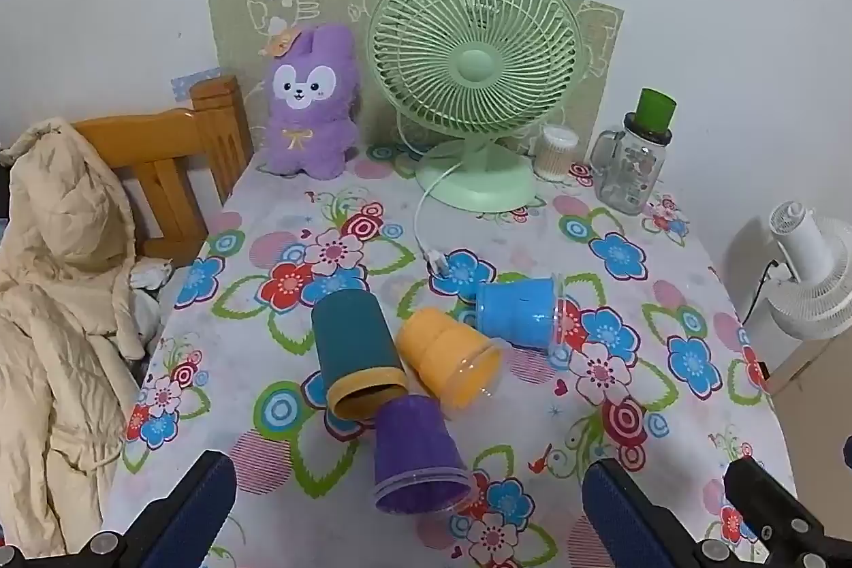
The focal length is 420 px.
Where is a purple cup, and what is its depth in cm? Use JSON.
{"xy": [423, 476], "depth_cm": 25.6}
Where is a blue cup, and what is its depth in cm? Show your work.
Location: (517, 312)
Endpoints: (476, 306), (556, 314)
Span in the image = sqrt((556 - 476)^2 + (314 - 306)^2) = 80 px
Real span: about 7.3 cm
Depth = focal length * real span / span in the image = 420 * 7.3 / 80 = 38.3 cm
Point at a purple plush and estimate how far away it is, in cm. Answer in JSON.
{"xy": [309, 85], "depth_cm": 47.8}
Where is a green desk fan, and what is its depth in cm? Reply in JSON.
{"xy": [476, 48], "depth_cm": 32.1}
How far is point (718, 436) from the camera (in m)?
0.34
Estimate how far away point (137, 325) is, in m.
0.58
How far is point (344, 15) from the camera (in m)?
0.46
